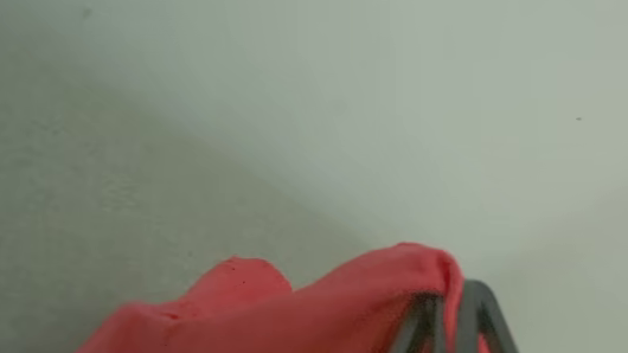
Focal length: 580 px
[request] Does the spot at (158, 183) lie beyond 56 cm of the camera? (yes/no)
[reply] no
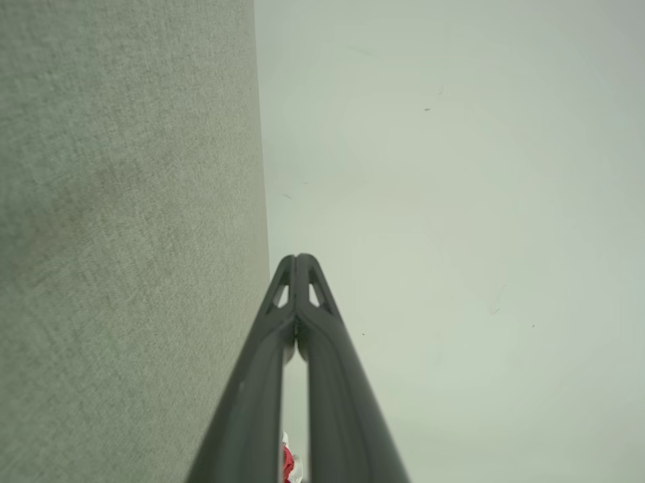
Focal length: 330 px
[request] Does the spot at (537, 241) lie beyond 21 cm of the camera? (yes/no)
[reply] yes
